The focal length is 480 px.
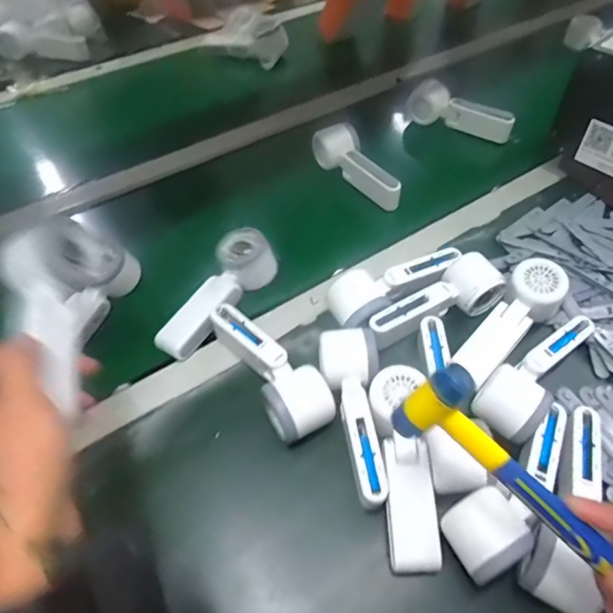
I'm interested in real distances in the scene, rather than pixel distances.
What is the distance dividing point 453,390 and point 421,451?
0.150 m

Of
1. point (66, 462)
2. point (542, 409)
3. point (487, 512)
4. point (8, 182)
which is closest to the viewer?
point (66, 462)

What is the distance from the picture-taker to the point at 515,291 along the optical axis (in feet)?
1.640

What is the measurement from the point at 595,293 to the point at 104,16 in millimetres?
1103

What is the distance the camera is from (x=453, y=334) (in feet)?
1.744

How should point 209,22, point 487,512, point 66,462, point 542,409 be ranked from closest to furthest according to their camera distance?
point 66,462, point 487,512, point 542,409, point 209,22

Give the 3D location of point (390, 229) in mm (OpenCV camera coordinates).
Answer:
(114, -105, 649)

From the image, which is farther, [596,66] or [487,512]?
[596,66]

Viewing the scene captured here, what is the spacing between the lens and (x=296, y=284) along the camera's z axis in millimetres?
647

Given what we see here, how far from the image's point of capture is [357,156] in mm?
655

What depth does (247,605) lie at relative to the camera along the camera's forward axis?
1.292ft

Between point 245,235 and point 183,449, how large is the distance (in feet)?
0.786

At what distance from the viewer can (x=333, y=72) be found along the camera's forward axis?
102.9cm

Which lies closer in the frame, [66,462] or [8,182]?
[66,462]

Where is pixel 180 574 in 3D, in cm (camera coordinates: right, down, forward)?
(-10.4, 22.1, 40.6)

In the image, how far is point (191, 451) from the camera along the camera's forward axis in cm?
46.2

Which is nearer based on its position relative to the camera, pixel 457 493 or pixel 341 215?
pixel 457 493

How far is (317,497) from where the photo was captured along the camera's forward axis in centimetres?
44.5

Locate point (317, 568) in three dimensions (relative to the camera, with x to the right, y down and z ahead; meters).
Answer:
(0.010, 0.222, 0.412)

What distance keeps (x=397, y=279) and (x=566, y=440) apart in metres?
0.221

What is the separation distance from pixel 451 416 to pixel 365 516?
0.185m

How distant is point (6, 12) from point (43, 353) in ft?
3.090

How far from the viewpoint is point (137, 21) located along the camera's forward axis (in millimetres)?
1022
